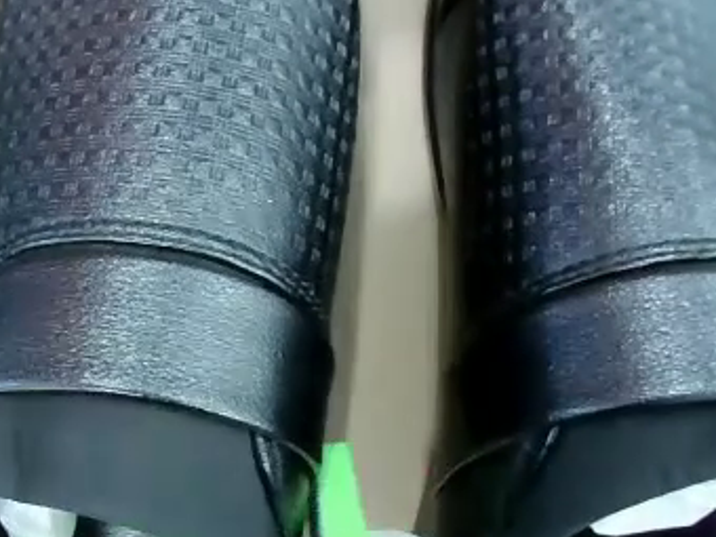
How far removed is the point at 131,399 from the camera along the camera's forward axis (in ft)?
0.34

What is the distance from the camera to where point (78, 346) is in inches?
4.12

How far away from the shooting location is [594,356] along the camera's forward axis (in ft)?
0.39

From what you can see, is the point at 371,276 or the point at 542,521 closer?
the point at 542,521

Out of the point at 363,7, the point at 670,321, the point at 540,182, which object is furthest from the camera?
the point at 363,7

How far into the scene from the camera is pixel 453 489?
14.1 cm

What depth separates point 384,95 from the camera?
189 millimetres

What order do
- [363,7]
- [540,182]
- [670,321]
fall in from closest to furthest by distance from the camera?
[670,321]
[540,182]
[363,7]

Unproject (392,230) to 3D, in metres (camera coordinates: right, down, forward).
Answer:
(0.009, -0.010, 0.197)

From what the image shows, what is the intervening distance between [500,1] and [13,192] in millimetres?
101

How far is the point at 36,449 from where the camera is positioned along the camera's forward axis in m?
0.10

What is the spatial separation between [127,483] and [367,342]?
0.11 meters

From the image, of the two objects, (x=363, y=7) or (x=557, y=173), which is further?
(x=363, y=7)

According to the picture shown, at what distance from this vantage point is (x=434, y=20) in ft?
0.58

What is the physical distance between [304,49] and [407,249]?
0.07 m

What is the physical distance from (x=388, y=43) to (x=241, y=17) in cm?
6.1

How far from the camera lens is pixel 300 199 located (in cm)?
13.6

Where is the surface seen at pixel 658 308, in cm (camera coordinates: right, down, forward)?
(4.8, 0.6, 11.7)

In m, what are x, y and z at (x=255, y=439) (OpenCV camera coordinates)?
(-0.015, 0.025, 0.111)

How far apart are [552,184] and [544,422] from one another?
0.04 meters

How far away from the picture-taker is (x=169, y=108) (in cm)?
12.7

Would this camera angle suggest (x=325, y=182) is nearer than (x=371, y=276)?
Yes
